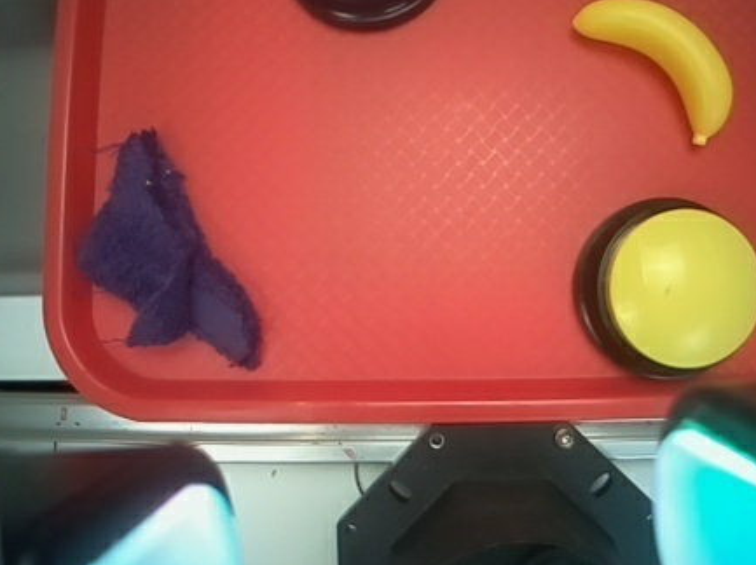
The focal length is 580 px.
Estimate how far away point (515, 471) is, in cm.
26.2
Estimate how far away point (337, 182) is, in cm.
28.6
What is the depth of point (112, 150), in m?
0.286
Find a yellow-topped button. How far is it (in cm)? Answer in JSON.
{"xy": [673, 288], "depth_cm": 24.7}
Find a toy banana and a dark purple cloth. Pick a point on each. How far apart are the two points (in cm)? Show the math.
Toy banana: pixel (666, 53), depth ≈ 27.3 cm
Dark purple cloth: pixel (164, 258), depth ≈ 26.5 cm
Difference across the image ≈ 25.7 cm
Depth difference = 27.3 - 26.5 = 0.8 cm
Total distance = √(difference across the image² + depth difference²) = √(25.7² + 0.8²) = 25.7 cm
